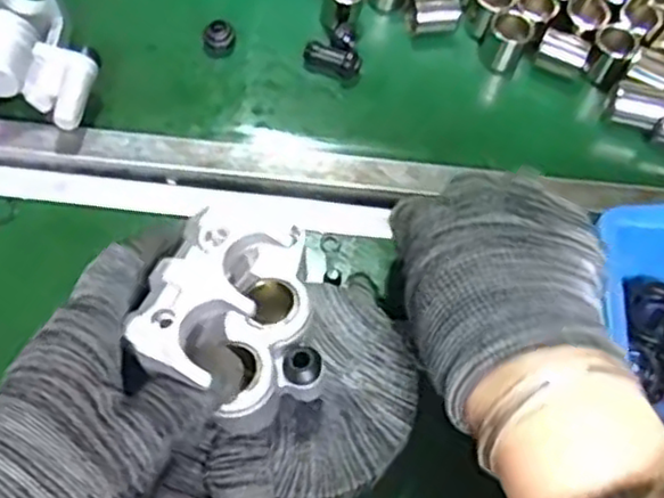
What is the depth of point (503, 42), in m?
0.46
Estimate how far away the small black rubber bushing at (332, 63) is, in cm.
45.7
